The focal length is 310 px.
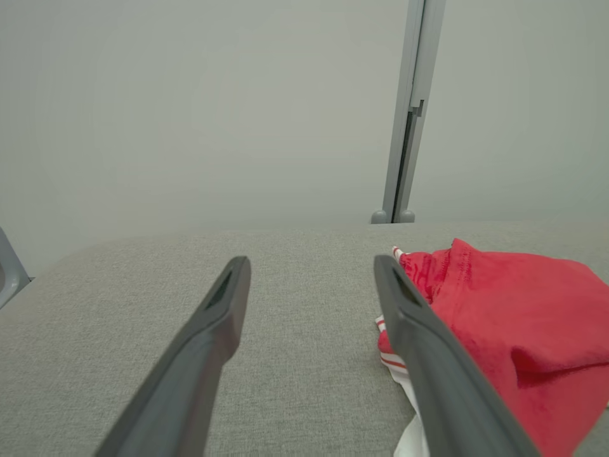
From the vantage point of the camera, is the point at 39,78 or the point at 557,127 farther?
the point at 557,127

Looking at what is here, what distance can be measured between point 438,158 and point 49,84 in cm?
85.9

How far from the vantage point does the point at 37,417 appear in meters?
0.212

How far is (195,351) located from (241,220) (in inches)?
29.45

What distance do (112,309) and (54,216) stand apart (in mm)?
640

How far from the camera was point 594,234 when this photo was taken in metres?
0.438

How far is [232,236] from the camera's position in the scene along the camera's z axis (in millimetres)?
447

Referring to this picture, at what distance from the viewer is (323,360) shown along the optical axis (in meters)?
0.243

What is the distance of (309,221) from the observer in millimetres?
806

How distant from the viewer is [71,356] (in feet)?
0.853

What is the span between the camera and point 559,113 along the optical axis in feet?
2.285

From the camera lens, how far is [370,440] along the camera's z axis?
18.9 cm

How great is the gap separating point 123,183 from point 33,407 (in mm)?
620

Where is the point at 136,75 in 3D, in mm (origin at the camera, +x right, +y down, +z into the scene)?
(-337, -307, 644)

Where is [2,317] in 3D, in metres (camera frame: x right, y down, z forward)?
(-0.316, 0.093, 0.322)

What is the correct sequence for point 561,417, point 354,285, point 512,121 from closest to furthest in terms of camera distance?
point 561,417, point 354,285, point 512,121

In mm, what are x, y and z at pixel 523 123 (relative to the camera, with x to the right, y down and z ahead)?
(520, -250, 707)

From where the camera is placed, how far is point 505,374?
170 millimetres

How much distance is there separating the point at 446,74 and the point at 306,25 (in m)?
0.310

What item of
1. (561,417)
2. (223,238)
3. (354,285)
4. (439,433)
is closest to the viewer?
(439,433)

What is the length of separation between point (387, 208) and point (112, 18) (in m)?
0.707

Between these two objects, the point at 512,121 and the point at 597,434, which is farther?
the point at 512,121
